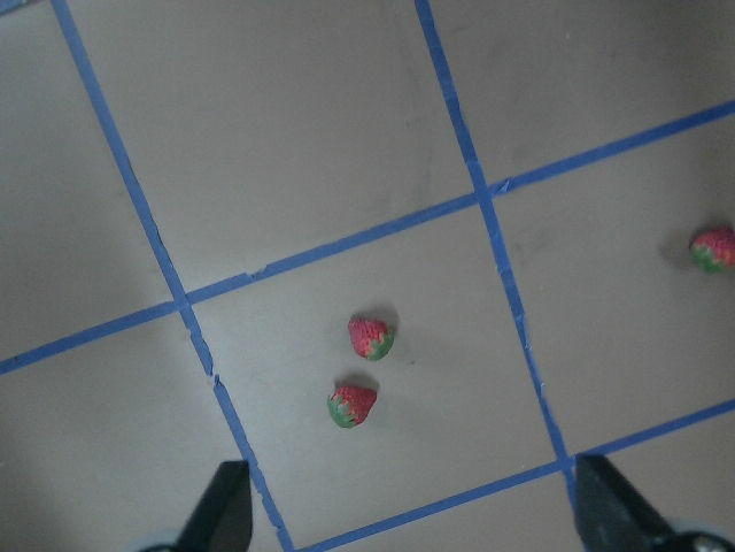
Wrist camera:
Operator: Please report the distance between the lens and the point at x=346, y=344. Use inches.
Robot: 16.6 inches
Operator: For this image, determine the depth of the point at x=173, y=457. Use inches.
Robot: 17.0 inches
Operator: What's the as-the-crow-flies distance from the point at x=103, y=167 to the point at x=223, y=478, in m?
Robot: 0.328 meters
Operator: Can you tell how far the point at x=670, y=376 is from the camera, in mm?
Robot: 439 millimeters
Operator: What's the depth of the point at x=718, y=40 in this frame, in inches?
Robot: 15.4 inches
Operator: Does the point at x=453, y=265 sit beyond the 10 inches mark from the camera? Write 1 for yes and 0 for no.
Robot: 1
